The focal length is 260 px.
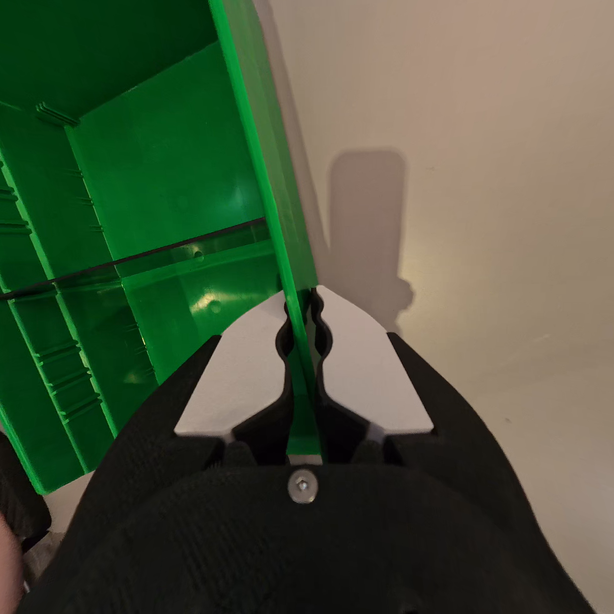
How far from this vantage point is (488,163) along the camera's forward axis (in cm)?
15.3

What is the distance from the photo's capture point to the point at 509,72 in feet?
0.462

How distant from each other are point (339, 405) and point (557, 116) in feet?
0.641

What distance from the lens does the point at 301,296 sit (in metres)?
0.111

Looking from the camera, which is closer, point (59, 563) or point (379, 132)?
point (59, 563)

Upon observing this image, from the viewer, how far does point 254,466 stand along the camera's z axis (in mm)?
56

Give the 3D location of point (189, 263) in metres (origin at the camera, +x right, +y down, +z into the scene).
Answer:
(-0.097, -0.036, 0.212)

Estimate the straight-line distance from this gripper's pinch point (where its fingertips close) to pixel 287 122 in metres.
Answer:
0.123

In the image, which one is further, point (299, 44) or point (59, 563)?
point (299, 44)

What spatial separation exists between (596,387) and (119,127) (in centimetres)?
38.3

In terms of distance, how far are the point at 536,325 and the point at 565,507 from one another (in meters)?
0.142

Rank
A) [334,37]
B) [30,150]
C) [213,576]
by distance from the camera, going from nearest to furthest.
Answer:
1. [213,576]
2. [334,37]
3. [30,150]

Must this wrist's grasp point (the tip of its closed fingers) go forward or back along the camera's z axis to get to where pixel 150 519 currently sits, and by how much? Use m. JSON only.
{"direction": "back", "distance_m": 0.099}

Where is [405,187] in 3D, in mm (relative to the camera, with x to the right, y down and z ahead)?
(64, -77, 167)

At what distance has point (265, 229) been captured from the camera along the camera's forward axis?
0.183m

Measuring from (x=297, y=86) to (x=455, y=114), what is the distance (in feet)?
0.328

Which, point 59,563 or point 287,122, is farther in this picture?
point 287,122

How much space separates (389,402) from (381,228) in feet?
0.443

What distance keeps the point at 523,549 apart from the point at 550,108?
20.1cm

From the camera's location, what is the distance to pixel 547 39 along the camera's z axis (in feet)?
0.439

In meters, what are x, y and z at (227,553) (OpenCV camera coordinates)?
(-0.013, 0.040, 0.042)

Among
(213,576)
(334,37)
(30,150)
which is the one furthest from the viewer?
(30,150)

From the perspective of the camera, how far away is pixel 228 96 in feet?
0.575

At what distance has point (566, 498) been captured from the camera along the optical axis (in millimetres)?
187

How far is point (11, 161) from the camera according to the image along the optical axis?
0.176m

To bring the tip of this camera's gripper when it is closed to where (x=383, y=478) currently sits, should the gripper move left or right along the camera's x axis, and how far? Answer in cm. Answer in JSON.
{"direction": "right", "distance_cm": 1.7}

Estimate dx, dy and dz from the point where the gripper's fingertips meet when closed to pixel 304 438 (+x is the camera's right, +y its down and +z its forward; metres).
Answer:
(0.000, 0.092, 0.021)
